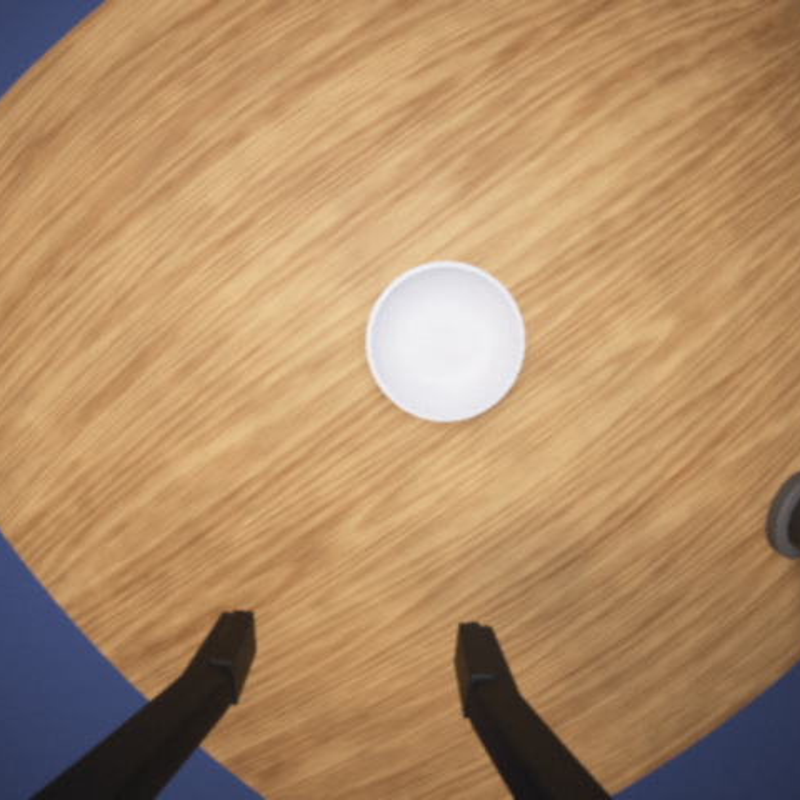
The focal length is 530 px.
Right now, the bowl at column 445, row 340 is 26.8cm from the gripper tips.
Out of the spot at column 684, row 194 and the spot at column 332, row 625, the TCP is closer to the spot at column 332, row 625.
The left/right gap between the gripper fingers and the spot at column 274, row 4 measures 8.0cm left.
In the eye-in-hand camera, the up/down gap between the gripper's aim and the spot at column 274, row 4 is 34.1cm up.
